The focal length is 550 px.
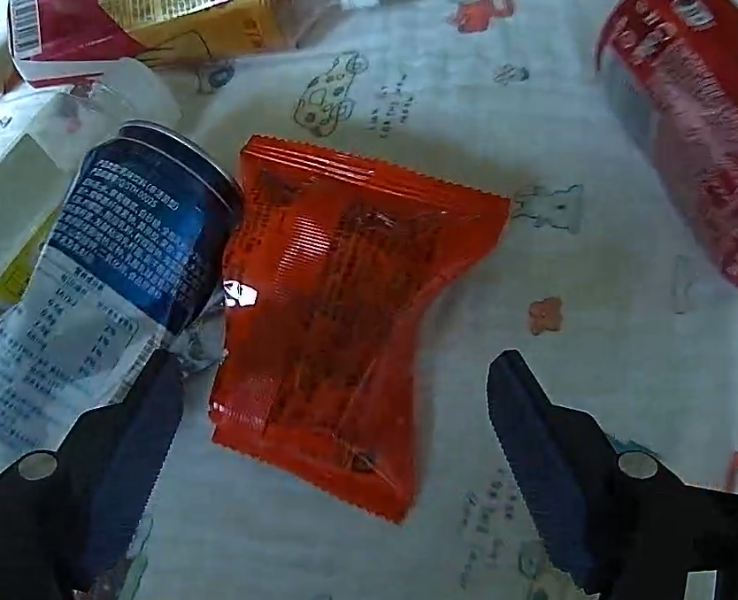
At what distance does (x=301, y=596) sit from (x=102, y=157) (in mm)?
145

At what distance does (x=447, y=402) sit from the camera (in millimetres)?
168

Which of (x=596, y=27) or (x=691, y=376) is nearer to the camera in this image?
(x=691, y=376)

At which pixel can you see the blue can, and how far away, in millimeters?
(120, 265), 135 millimeters

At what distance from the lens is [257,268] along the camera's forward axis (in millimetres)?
149

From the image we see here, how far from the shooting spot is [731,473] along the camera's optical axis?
0.467ft

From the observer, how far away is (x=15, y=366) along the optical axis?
0.12m

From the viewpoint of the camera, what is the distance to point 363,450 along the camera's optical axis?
0.14 m

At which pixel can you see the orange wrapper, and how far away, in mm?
[350, 291], 144 mm

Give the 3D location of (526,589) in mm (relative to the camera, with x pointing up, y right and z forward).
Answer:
(-87, 47, 142)

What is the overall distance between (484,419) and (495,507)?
0.03m

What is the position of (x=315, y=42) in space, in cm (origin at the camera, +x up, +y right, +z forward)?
(12.4, -2.5, 24.2)

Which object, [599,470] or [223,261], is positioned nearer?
[599,470]

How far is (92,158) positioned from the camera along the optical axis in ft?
0.46

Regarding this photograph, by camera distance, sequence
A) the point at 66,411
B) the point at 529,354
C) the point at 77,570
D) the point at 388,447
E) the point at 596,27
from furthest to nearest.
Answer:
the point at 596,27
the point at 529,354
the point at 388,447
the point at 66,411
the point at 77,570

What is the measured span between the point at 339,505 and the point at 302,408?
42 millimetres

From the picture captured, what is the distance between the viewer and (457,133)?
0.682 feet

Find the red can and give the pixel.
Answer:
[731, 123]

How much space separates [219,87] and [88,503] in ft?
0.71

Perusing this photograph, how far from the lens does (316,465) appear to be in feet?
0.48
